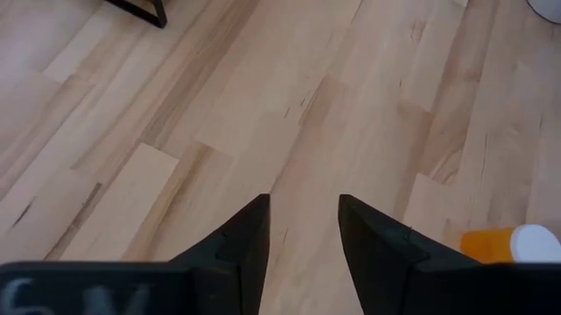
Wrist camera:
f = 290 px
Question: In the wrist camera image, does the gripper need to move up or down to point straight at the white cap near (535, 243)?
Answer: down

Question: Measured only along the gripper's pointing direction, how far away from the fingertips is the white cap near (535, 243)? Report lengths in inches. Just the number.
Answer: 4.3

Question: What's the lateral misalignment of the white cap near (535, 243) relative to the jaws? Report lengths in inches. Just the number. Positive means right.
Answer: 8.2

